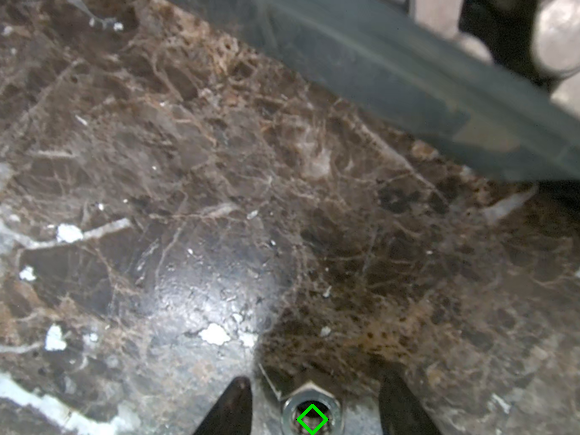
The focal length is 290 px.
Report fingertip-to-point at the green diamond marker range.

2.0cm

